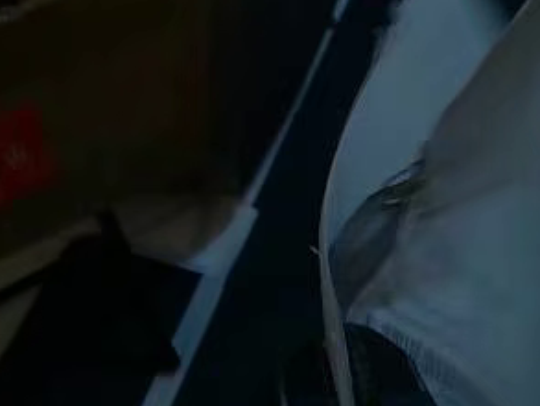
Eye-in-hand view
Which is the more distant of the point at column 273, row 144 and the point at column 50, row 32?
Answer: point at column 273, row 144
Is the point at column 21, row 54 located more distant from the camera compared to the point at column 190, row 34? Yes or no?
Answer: no
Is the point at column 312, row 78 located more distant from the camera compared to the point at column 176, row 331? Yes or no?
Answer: yes
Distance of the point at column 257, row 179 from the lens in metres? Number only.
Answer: 1.013
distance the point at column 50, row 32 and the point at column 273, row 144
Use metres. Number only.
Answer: 0.692
